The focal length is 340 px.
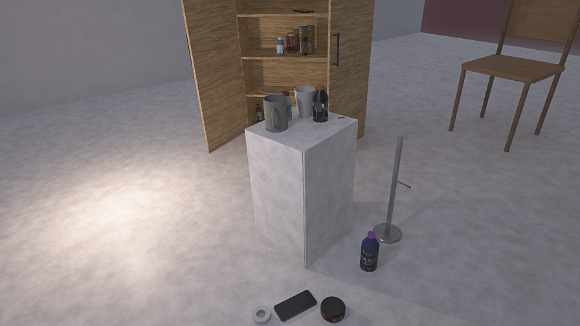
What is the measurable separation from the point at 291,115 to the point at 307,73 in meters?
1.22

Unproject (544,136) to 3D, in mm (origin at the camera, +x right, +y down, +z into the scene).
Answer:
(1685, -178, 2279)

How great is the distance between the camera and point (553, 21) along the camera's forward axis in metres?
2.03

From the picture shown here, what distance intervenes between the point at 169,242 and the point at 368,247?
2.828ft

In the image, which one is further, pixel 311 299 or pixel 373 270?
pixel 373 270

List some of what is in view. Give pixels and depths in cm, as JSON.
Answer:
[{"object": "phone", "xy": [294, 305], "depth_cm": 121.5}, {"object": "bottle", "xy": [369, 253], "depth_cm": 129.3}, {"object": "cup", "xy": [304, 101], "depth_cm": 129.0}, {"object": "mug", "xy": [276, 113], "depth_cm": 119.3}]

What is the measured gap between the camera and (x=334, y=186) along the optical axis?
1.33 m

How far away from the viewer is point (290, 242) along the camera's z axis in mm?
1361

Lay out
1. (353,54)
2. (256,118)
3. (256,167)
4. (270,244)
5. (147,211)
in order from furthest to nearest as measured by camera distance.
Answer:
1. (256,118)
2. (353,54)
3. (147,211)
4. (270,244)
5. (256,167)

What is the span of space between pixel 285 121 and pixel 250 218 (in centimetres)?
61.9

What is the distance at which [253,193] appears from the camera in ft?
4.58

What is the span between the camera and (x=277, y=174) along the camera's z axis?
1237mm

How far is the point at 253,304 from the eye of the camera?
123.5cm

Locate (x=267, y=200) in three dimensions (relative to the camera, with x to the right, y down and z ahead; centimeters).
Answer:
(-9.0, 14.6, 134.9)

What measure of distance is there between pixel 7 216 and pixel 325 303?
1.65 meters

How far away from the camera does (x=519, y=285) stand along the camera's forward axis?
1.26 metres

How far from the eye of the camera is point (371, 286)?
128.5 cm

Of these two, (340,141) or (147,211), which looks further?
(147,211)
